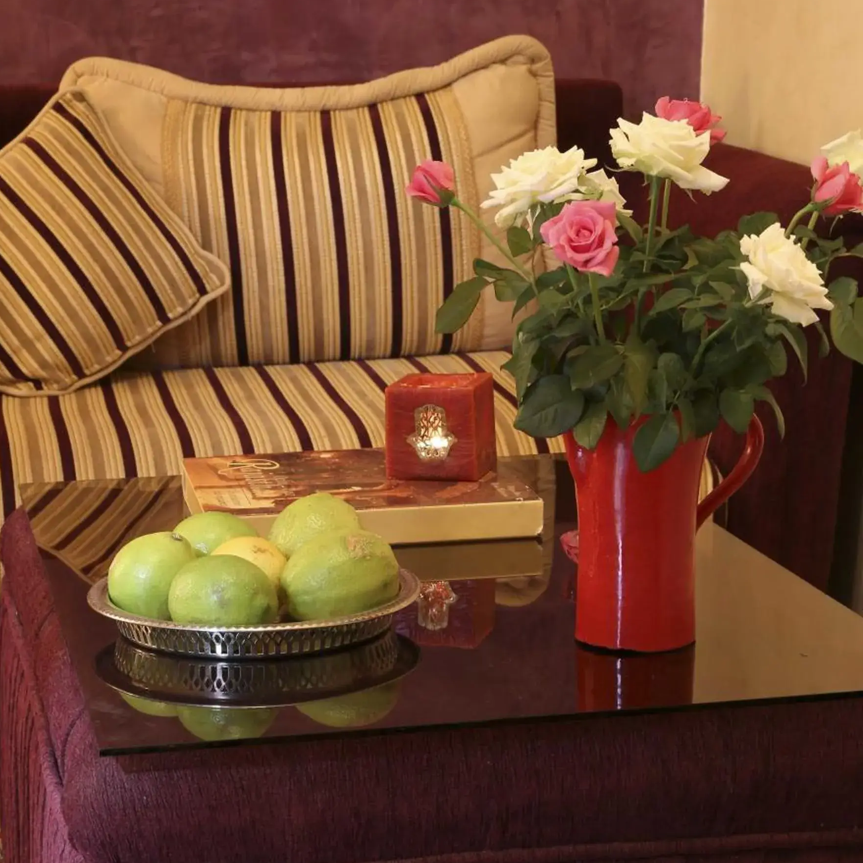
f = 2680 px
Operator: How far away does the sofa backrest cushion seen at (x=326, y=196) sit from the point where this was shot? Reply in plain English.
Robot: The z-distance from the camera to the sofa backrest cushion seen at (x=326, y=196) is 371.1 centimetres.
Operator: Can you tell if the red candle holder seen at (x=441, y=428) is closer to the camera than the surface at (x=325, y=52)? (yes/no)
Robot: yes
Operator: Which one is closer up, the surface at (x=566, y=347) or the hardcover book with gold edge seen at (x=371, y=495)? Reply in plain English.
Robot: From the camera's viewpoint, the closer of the surface at (x=566, y=347) and the hardcover book with gold edge seen at (x=371, y=495) is the surface at (x=566, y=347).
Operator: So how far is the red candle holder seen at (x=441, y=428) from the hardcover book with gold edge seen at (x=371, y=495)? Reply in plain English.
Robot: distance from the red candle holder seen at (x=441, y=428) to the hardcover book with gold edge seen at (x=371, y=495) is roughly 11.5 centimetres
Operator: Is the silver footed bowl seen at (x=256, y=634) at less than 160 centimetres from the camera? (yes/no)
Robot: no
